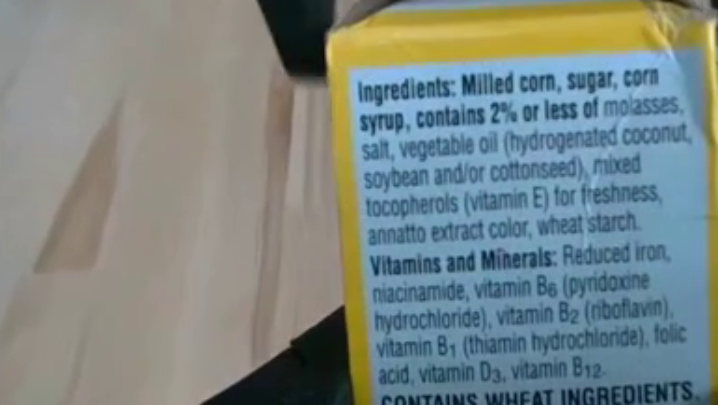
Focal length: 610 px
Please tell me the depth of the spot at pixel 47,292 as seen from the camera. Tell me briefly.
It's 12.6 in away.
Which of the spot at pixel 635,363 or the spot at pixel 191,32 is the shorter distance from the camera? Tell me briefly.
I'd say the spot at pixel 635,363.
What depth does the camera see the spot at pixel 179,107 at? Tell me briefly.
Estimated at 14.7 in.
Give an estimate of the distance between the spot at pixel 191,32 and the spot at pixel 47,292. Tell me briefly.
About 7.1 in apart.
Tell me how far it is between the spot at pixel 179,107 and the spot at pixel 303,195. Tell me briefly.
It comes to 4.1 in.
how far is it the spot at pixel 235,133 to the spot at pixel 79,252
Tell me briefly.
Just about 3.9 in.
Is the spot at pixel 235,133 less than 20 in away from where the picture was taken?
Yes
